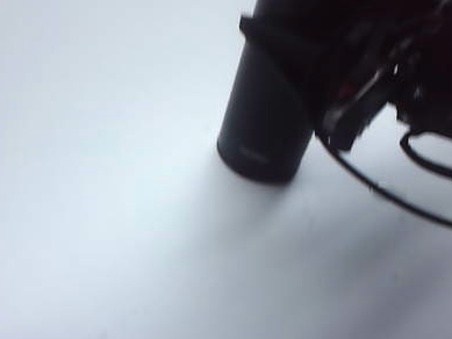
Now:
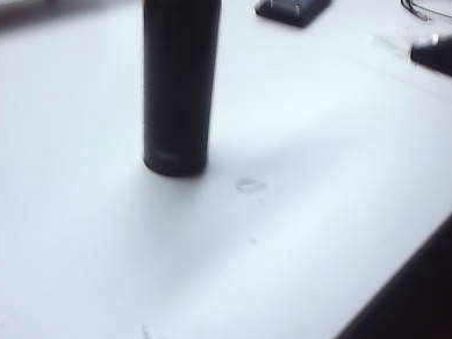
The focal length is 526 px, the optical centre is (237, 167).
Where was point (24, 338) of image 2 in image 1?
out of view
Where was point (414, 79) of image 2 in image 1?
out of view
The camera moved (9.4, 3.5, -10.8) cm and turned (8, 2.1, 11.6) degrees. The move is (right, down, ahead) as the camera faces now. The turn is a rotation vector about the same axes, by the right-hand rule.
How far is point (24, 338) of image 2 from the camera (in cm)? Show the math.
Same point in image 1: out of view, so can't triangulate
Depth by eye ~ 35.0 cm
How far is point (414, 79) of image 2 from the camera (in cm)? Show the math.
Same point in image 1: out of view, so can't triangulate
Depth by eye ~ 72.3 cm
